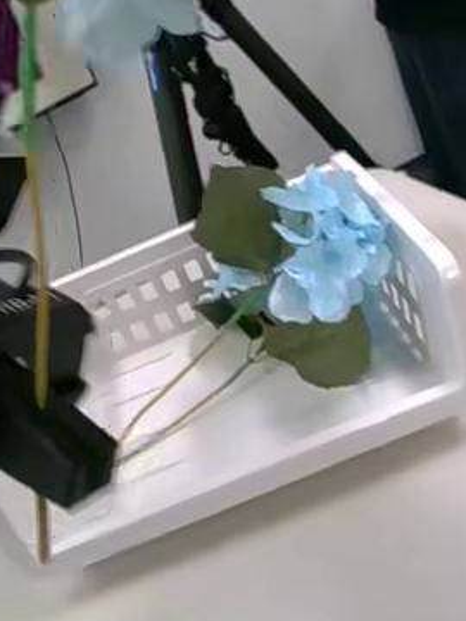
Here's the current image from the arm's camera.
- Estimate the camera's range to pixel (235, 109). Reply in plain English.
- The distance from the camera to pixel (235, 109) is 95.4 cm.
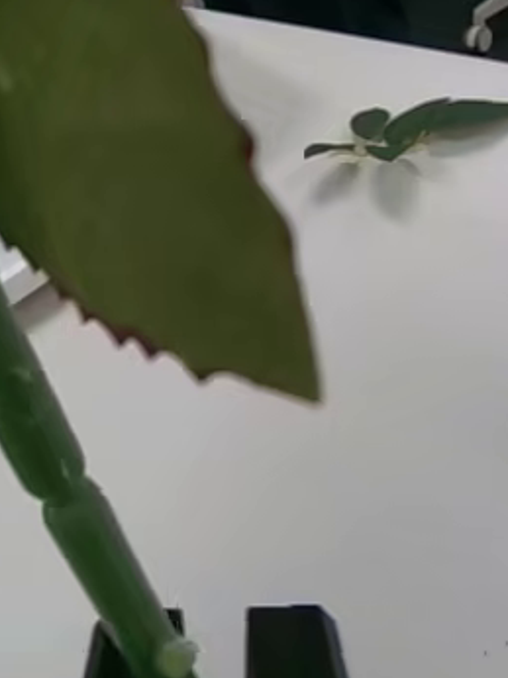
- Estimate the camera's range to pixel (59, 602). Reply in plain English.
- The distance from the camera to pixel (59, 602) is 40.3 cm.
